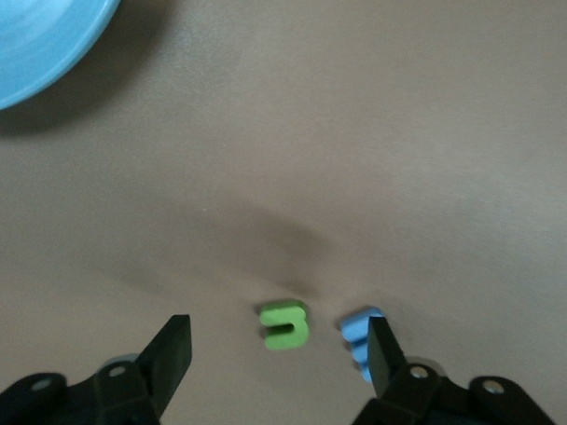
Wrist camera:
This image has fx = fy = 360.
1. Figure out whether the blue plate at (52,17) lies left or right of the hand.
Left
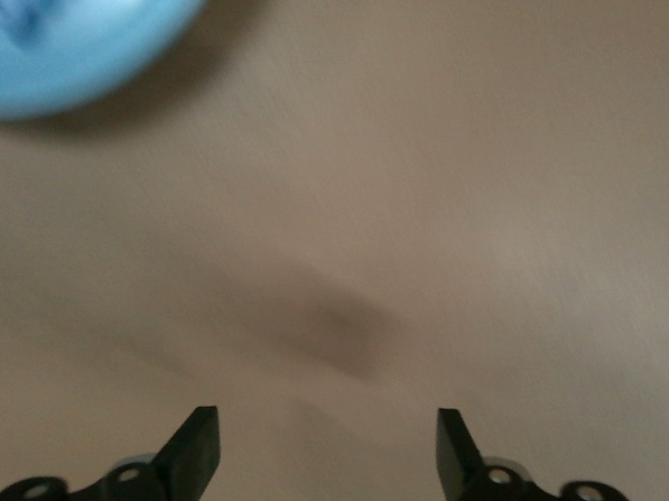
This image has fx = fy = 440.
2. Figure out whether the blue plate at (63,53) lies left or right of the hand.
Left
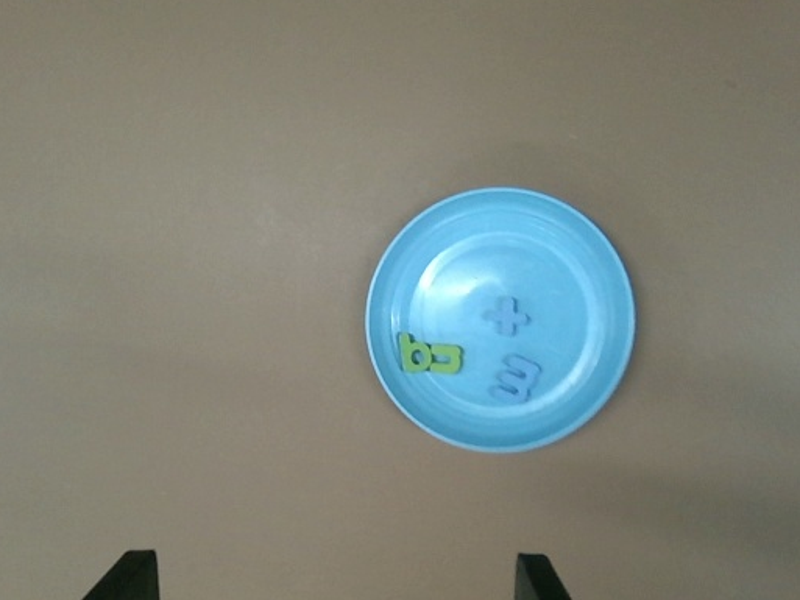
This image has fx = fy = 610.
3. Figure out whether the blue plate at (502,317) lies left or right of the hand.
Right
